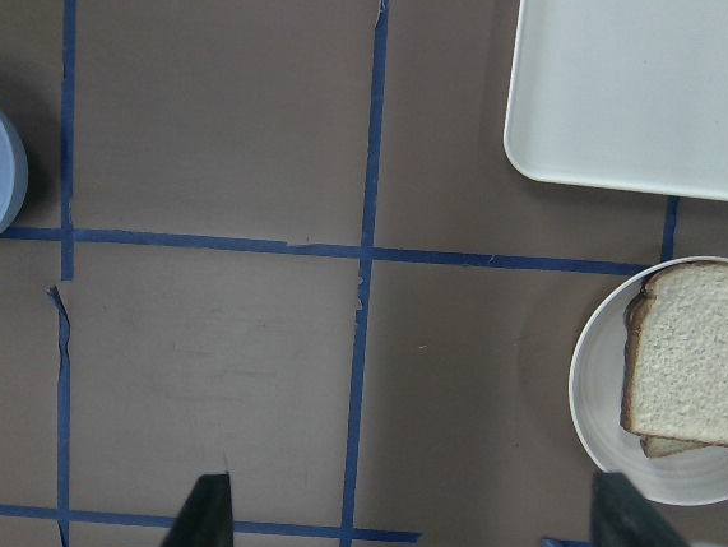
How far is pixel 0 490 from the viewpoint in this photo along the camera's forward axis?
0.491 metres

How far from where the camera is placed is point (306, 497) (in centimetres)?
49.2

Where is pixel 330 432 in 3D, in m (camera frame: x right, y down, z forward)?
(-0.027, 0.131, 0.487)

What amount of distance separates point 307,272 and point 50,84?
24.7cm

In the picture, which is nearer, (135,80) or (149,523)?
(135,80)

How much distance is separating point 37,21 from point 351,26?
0.793 feet

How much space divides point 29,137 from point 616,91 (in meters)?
0.458

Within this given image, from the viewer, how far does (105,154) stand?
46.4 cm

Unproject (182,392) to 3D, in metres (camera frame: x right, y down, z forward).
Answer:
(-0.148, 0.097, 0.483)

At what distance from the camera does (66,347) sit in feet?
1.571

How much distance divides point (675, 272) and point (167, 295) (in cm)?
39.3

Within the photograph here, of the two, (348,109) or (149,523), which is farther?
(149,523)

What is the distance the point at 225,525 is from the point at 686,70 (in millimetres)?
477

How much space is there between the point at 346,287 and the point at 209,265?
110 millimetres

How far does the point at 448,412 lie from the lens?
485mm

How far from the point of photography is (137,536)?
1.624 feet

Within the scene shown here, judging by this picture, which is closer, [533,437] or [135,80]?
[135,80]

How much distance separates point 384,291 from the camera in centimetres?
47.5

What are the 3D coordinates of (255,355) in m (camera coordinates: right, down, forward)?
(-0.088, 0.066, 0.480)

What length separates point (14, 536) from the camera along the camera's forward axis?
1.624 feet

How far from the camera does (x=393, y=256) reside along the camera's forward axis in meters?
0.472
